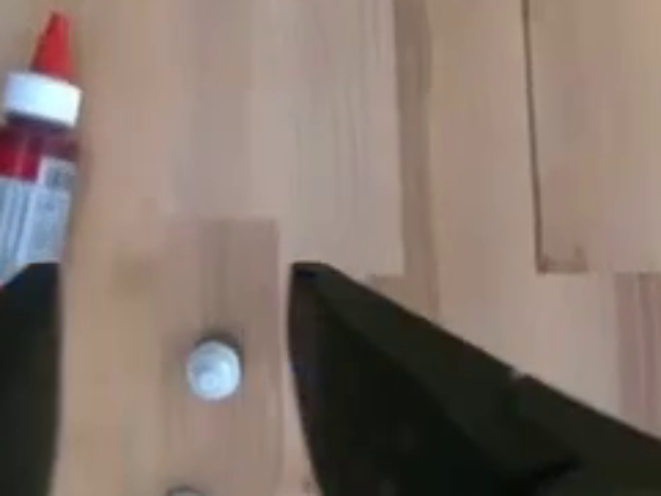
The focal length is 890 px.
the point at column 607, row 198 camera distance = 33.6 centimeters
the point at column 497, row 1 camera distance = 33.1 centimeters
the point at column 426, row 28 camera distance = 33.0 centimeters
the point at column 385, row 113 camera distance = 33.1 centimeters
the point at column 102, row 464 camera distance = 33.1 centimeters
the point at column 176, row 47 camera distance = 32.6 centimeters
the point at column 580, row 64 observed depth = 33.3 centimeters
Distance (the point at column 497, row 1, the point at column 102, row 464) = 22.0 centimeters
